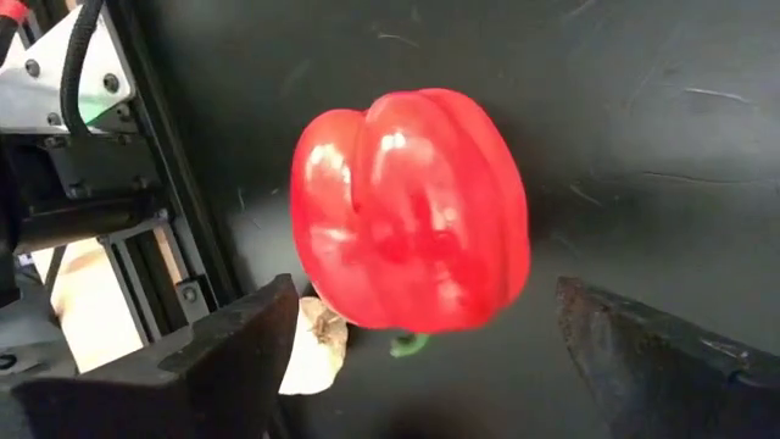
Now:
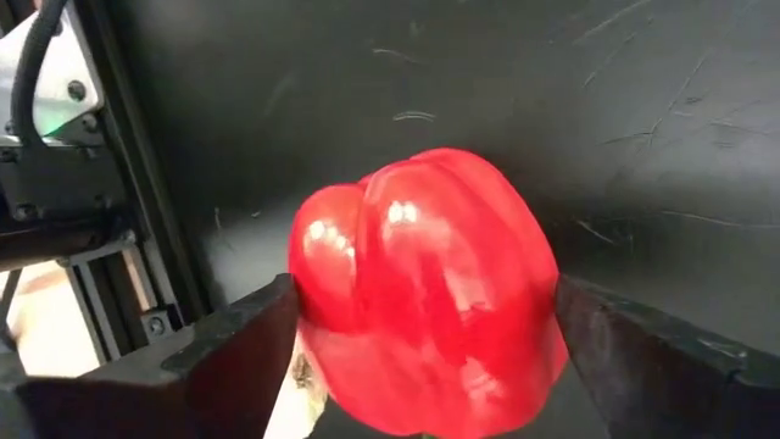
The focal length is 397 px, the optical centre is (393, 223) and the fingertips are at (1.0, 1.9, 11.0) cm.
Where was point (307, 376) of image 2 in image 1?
[326, 332]
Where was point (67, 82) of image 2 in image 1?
[103, 75]
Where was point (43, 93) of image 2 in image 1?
[83, 86]
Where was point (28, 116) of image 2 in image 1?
[75, 108]
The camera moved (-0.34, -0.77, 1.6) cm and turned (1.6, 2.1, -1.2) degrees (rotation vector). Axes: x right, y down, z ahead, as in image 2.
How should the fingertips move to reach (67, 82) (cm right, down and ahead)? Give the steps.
Same point in image 1: (103, 75)
Lens distortion: small
Corrected for the turn = (103, 75) rotated by (-1.6, -2.1, 1.2) degrees = (86, 77)
Disparity in x = 86 - 67 = 19 px
Pixels from centre = 86 - 393 = -307 px
Depth = (focal length · move right - pixels from centre · move ahead) / disparity = (397 · (-0.34) - (-307) · 1.6) / 19 = (-134.98 - (-491.2)) / 19 = 356.22 / 19 = 18.7 cm
Right of the camera ≈ -15.6 cm
Down from the camera ≈ -6.7 cm
From the fingertips = (right, down, depth) - fingertips = (-15.6, -6.7, 18.7) - (1.0, 1.9, 11.0) = (-16.6, -8.6, 7.7) cm
Between the fingers? no
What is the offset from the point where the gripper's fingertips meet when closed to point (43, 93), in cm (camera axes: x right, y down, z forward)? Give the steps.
Same point in image 1: (83, 86)
Lens distortion: small
Corrected for the turn = (83, 86) rotated by (-1.6, -2.1, 1.2) degrees = (65, 88)
Disparity in x = 65 - 43 = 22 px
Pixels from centre = 65 - 393 = -328 px
Depth = (focal length · move right - pixels from centre · move ahead) / disparity = (397 · (-0.34) - (-328) · 1.6) / 22 = (-134.98 - (-524.8)) / 22 = 389.82 / 22 = 17.7 cm
Right of the camera ≈ -15.9 cm
Down from the camera ≈ -5.9 cm
From the fingertips = (right, down, depth) - fingertips = (-15.9, -5.9, 17.7) - (1.0, 1.9, 11.0) = (-16.9, -7.8, 6.7) cm
Between the fingers? no
